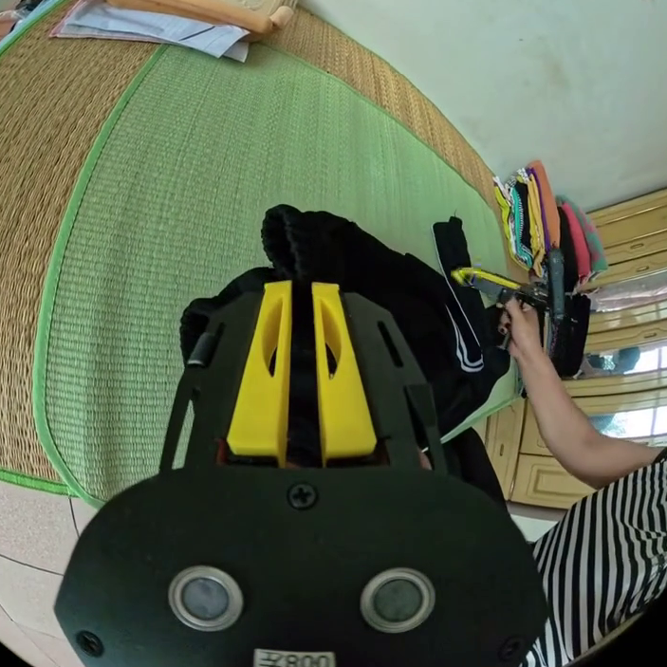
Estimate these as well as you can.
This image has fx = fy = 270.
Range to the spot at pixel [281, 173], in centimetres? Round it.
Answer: That's 34 centimetres.
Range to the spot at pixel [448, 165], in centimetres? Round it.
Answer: That's 71 centimetres.
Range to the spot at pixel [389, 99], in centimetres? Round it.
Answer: That's 55 centimetres.
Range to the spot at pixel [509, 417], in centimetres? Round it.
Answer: That's 168 centimetres.
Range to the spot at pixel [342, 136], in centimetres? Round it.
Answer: That's 42 centimetres.
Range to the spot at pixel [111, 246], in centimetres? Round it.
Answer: That's 20 centimetres.
